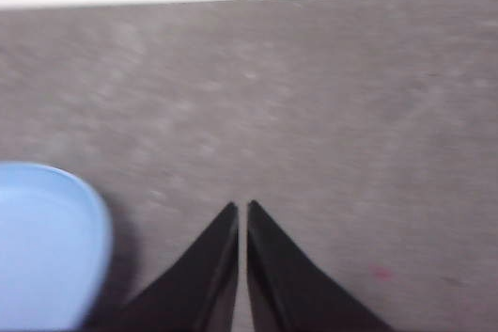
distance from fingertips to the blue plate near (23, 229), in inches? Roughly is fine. 9
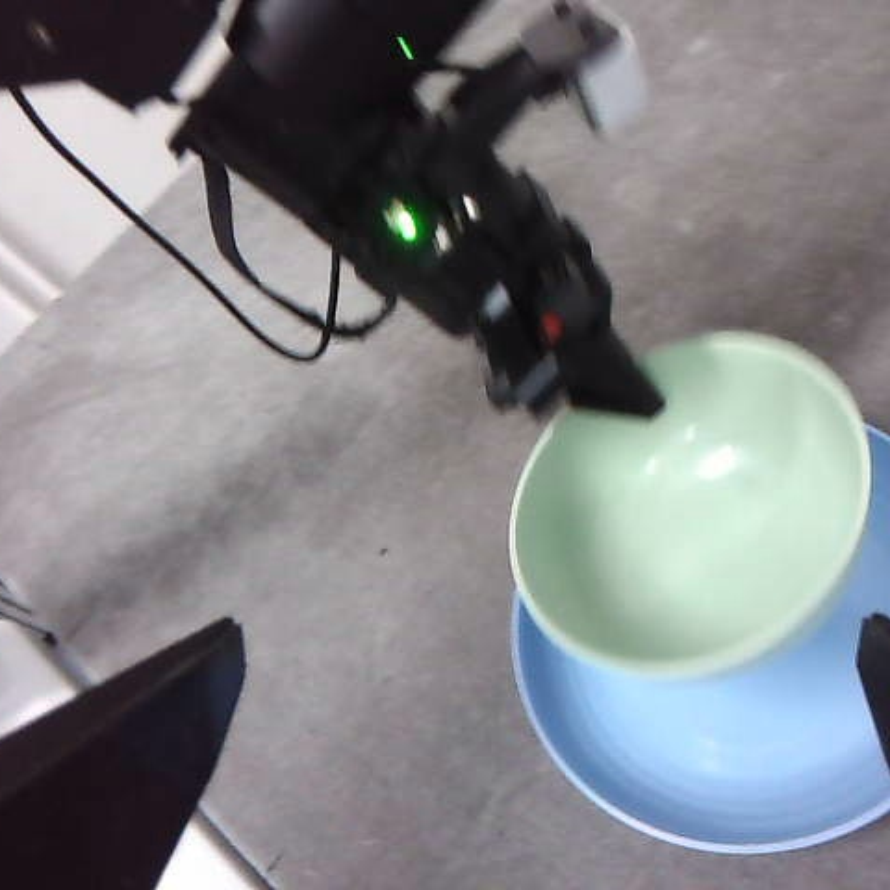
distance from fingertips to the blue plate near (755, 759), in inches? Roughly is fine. 10
